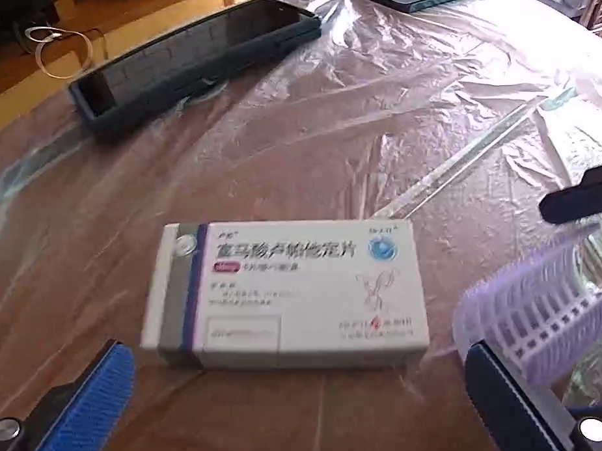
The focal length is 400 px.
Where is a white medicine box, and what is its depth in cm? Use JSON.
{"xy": [285, 294], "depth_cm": 12.9}
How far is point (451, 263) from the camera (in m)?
0.15
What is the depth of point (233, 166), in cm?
18.2
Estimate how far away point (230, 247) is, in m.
0.14
